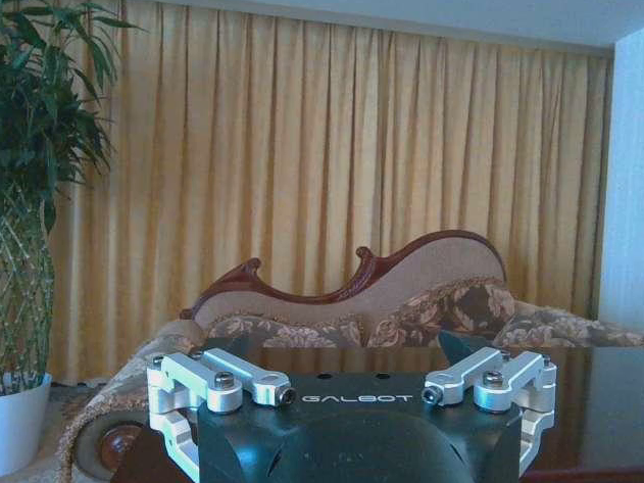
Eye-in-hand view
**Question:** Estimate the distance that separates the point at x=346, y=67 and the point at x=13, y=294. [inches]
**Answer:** Approximately 84.8in.

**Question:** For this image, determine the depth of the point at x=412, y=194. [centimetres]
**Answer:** Approximately 271.5cm.

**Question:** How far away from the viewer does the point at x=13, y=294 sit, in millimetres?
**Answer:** Approximately 1699mm.

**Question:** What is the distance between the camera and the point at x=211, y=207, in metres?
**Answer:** Approximately 2.487m.

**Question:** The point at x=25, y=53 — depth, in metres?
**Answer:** Approximately 1.559m.

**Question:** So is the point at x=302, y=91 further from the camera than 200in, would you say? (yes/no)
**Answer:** No.

